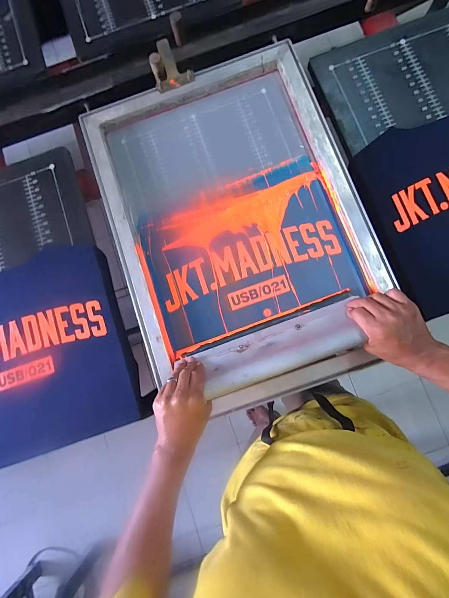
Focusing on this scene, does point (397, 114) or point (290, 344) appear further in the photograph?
point (397, 114)

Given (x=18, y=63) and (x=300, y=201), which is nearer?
(x=300, y=201)

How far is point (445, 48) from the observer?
1.759ft

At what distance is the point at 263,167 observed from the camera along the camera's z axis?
0.544 meters

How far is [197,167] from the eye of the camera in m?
0.556

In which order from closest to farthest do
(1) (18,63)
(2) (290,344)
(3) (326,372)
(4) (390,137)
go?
(2) (290,344) < (3) (326,372) < (4) (390,137) < (1) (18,63)

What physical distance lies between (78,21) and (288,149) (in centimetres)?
56.5

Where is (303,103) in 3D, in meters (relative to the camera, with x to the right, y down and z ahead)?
(0.156, -0.389, 0.527)

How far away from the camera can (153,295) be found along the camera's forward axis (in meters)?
0.533

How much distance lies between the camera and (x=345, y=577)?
0.195 meters

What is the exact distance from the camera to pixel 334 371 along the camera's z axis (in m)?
0.472

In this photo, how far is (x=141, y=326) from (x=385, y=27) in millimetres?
825

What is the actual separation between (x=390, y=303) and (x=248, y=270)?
0.247 metres

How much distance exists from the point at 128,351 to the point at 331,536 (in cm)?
44.3

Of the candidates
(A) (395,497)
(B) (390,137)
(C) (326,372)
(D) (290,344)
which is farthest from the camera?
(B) (390,137)

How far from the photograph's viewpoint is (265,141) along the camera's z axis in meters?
0.553

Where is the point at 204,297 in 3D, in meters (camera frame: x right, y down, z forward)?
(-0.039, -0.004, 0.530)

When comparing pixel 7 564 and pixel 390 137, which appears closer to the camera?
pixel 390 137

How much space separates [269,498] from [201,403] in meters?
0.141

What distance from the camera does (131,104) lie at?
0.562 meters

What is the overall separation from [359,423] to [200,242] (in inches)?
17.15

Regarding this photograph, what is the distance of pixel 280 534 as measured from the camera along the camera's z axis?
25.0cm

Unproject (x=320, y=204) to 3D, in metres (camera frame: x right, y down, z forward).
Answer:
(0.190, -0.187, 0.527)
